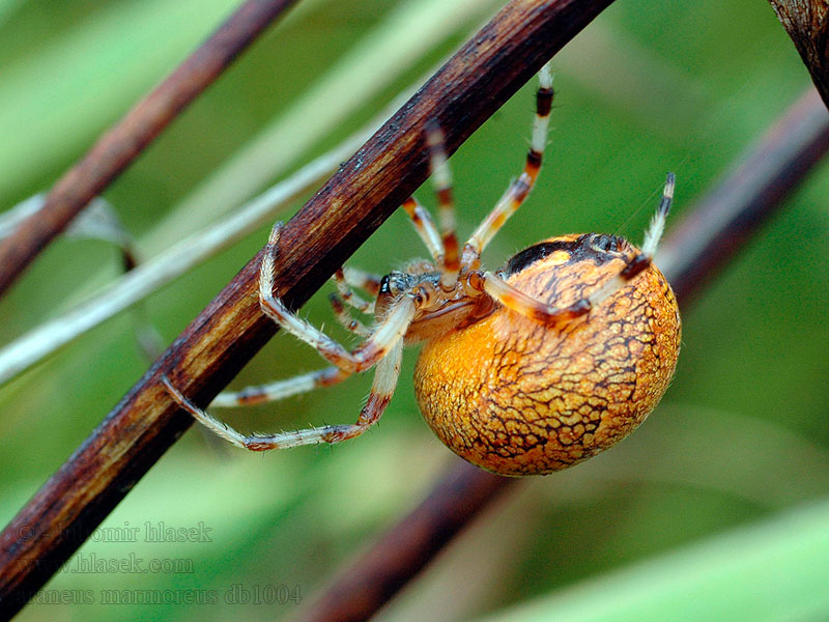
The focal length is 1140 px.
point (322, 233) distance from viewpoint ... 4.6 centimeters.
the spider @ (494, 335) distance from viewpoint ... 5.9 centimeters.
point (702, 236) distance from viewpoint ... 7.3 centimeters.
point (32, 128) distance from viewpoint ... 7.7 centimeters.
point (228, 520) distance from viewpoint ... 8.0 centimeters.
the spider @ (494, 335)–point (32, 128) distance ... 3.8 centimeters.
